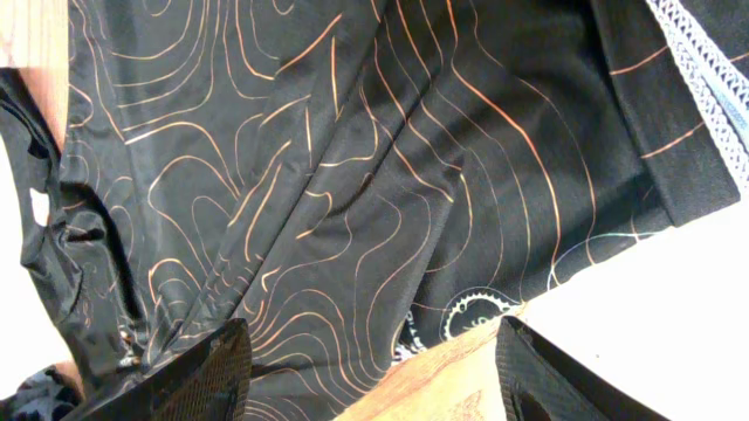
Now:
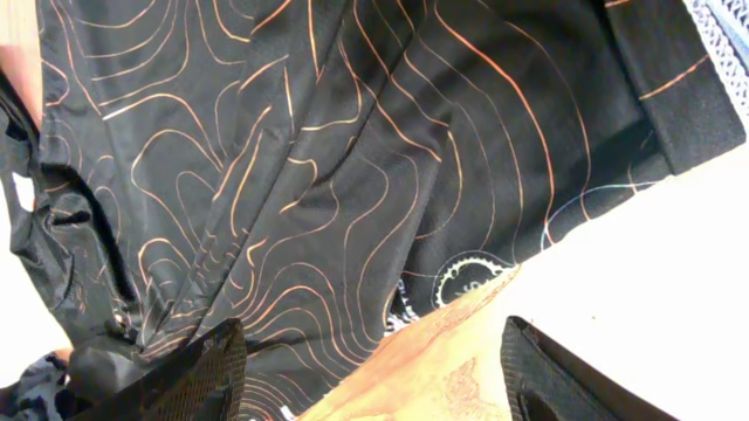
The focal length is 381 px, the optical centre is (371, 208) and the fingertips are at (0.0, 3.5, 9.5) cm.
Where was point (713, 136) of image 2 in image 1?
[710, 194]
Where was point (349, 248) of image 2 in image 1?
[360, 278]
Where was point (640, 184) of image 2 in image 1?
[642, 233]
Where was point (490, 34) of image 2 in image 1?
[503, 88]
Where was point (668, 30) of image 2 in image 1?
[668, 98]
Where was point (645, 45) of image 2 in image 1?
[646, 109]
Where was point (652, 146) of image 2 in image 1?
[653, 200]
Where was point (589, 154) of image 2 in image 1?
[594, 203]
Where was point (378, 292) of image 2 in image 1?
[388, 322]
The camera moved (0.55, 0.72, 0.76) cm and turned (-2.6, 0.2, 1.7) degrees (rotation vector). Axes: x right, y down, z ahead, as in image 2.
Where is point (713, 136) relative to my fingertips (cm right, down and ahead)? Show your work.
Same point in image 1: (710, 194)
Lens distortion: small
With the camera's turn undone = (710, 194) rotated by (2.6, -0.2, -1.7) degrees = (708, 167)
Parallax in y = 167 - 136 = 31 px
Pixels from centre = 167 - 208 = -41 px
Depth = (focal length * move down - pixels from centre * move ahead) / parallax = (381 * 0.72 - (-41) * 0.76) / 31 = (274.32 - (-31.16)) / 31 = 305.48 / 31 = 9.9 cm
Right of the camera: about 9.1 cm
Down from the camera: about -1.9 cm
From the fingertips = (right, down, depth) - fingertips = (9.1, -1.9, 9.9) - (0.0, 3.5, 9.5) = (9.1, -5.4, 0.4) cm
Between the fingers? no
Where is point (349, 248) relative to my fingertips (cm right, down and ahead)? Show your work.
Same point in image 1: (360, 278)
Lens distortion: small
With the camera's turn undone = (360, 278) rotated by (2.6, -0.2, -1.7) degrees = (361, 261)
Parallax in y = 261 - 248 = 13 px
Pixels from centre = 261 - 208 = 53 px
Depth = (focal length * move down - pixels from centre * move ahead) / parallax = (381 * 0.72 - 53 * 0.76) / 13 = (274.32 - 40.28) / 13 = 234.04 / 13 = 18.0 cm
Right of the camera = (x - centre x) * depth / focal length = (349 - 371) * 18.0 / 381 = -1.0 cm
Down from the camera = (y - centre y) * depth / focal length = (248 - 208) * 18.0 / 381 = 1.9 cm
From the fingertips = (right, down, depth) - fingertips = (-1.0, 1.9, 18.0) - (0.0, 3.5, 9.5) = (-1.0, -1.6, 8.5) cm
Between the fingers? no
